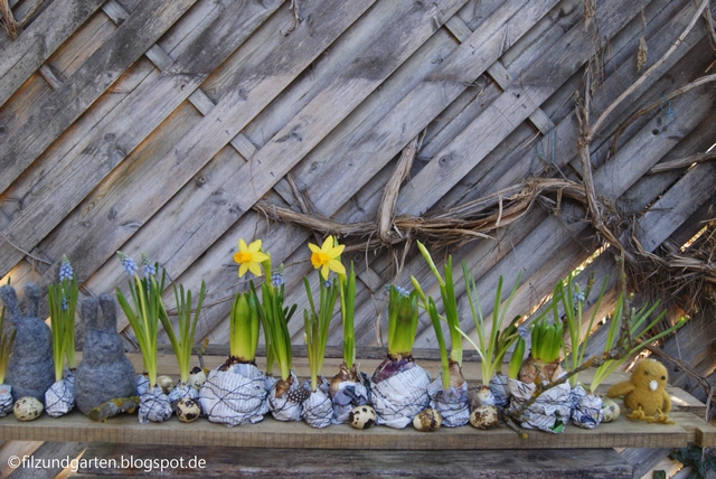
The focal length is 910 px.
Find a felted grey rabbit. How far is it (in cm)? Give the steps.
Location: (102, 358)
Opposite edges: (101, 294), (103, 402)
Size in pixels = √((103 - 101)² + (402 - 294)²) = 108 px
Actual size ≈ 12.9 cm
Depth = focal length × actual size / size in pixels = 910 × 12.9 / 108 = 108.7 cm
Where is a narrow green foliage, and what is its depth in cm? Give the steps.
Location: (144, 313)
Opposite edges: (145, 261), (151, 386)
Size in pixels = √((151 - 145)² + (386 - 261)²) = 125 px
Actual size ≈ 15.3 cm
Depth = focal length × actual size / size in pixels = 910 × 15.3 / 125 = 111.4 cm
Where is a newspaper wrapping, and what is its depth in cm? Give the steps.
Location: (235, 395)
Opposite edges: (199, 402), (266, 388)
Size in pixels = √((266 - 199)² + (402 - 388)²) = 68 px
Actual size ≈ 8.3 cm
Depth = focal length × actual size / size in pixels = 910 × 8.3 / 68 = 111.1 cm
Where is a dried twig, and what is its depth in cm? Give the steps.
Location: (396, 188)
Opposite edges: (378, 235), (418, 134)
Size in pixels = √((418 - 378)² + (235 - 134)²) = 109 px
Actual size ≈ 17.0 cm
Depth = focal length × actual size / size in pixels = 910 × 17.0 / 109 = 141.9 cm
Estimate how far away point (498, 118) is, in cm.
145.4
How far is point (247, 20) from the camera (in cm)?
138.8
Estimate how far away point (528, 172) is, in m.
1.49
